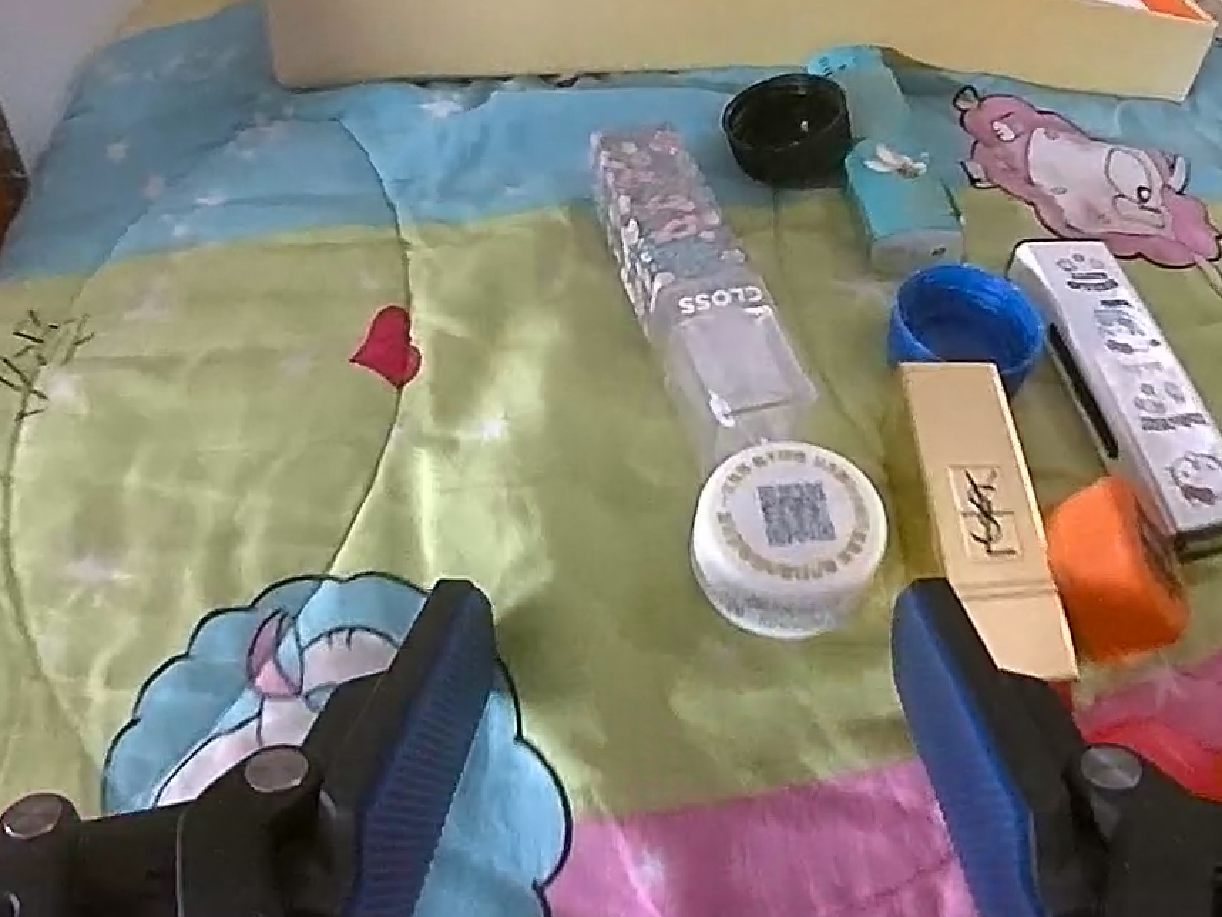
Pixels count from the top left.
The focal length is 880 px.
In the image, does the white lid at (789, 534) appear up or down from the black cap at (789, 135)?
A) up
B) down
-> B
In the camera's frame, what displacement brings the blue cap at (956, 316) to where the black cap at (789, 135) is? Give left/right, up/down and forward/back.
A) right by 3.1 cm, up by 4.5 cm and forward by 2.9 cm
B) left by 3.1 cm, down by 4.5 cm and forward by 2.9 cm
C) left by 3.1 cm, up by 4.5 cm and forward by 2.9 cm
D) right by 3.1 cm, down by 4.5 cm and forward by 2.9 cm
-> C
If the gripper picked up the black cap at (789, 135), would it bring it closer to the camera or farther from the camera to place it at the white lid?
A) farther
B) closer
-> B
